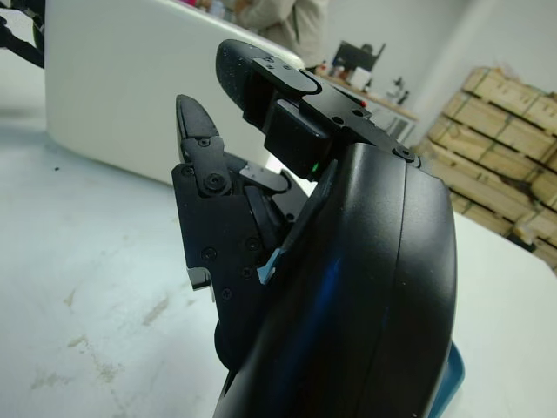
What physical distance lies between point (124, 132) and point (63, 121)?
0.056 m

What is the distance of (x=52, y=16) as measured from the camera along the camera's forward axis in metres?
0.197

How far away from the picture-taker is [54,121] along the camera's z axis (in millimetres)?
243

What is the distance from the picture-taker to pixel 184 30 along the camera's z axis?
203 mm

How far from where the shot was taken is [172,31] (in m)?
0.203

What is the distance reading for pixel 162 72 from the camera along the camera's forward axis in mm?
220

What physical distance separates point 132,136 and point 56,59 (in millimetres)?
81

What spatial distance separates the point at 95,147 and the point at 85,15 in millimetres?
113

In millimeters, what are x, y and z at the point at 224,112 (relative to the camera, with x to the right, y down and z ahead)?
(-39, -81, 231)

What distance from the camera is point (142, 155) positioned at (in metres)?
0.262

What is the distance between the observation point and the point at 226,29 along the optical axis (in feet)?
0.671

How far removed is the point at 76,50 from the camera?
209mm

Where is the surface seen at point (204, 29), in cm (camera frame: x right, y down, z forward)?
(-5.0, -13.7, 20.3)

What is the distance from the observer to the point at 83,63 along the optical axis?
21.4 cm

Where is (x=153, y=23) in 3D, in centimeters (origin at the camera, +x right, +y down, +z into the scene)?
(-8.9, -13.9, 19.9)
